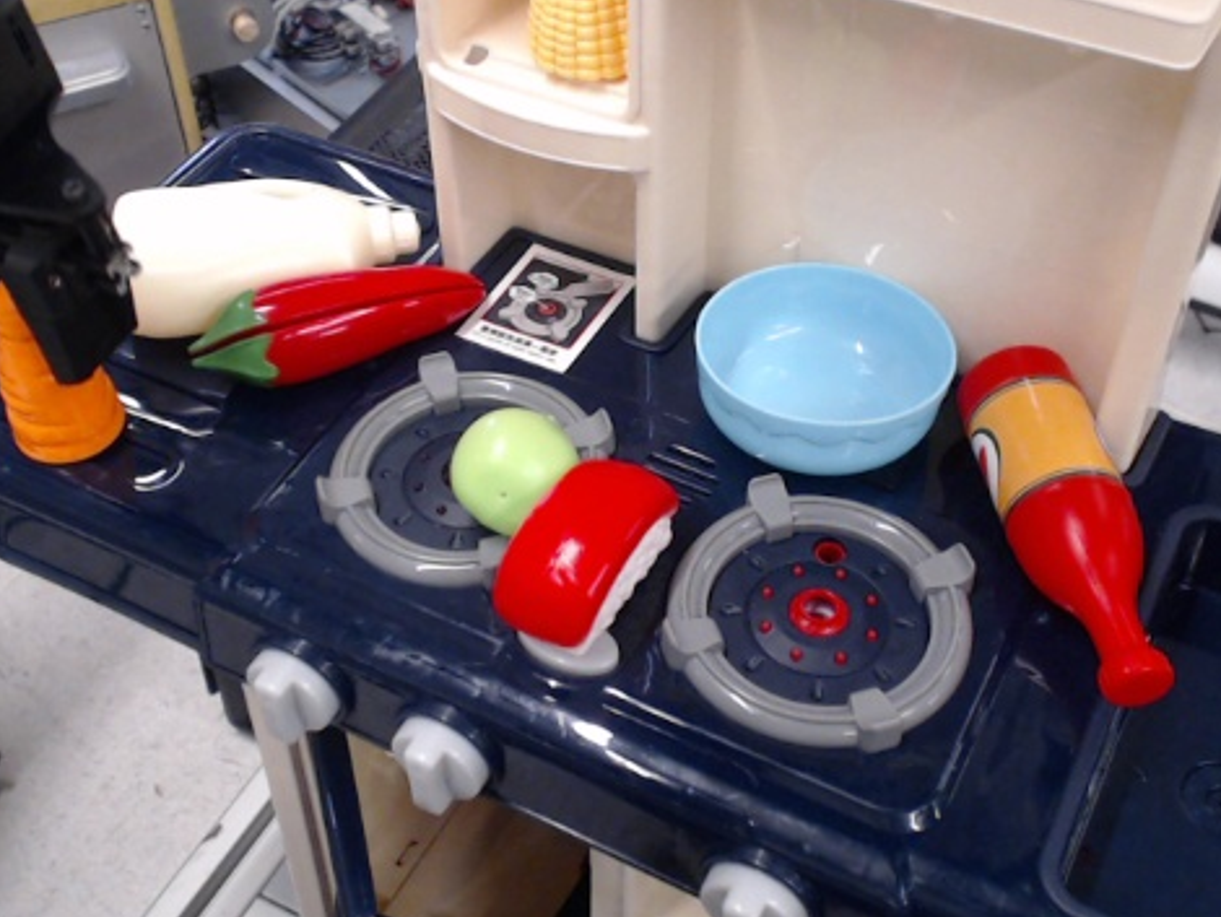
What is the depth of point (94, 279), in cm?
38.7
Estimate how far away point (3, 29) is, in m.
0.377
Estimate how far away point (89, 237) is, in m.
0.378
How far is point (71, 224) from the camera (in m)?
0.386
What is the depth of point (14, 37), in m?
0.381
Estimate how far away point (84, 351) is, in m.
0.409
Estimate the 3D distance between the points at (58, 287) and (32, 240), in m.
0.013
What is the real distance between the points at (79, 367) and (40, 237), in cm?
4.3
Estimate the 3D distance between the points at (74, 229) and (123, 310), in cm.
4.0
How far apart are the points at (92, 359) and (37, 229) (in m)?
0.051
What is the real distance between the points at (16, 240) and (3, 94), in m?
0.035
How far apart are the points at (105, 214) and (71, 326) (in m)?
0.029
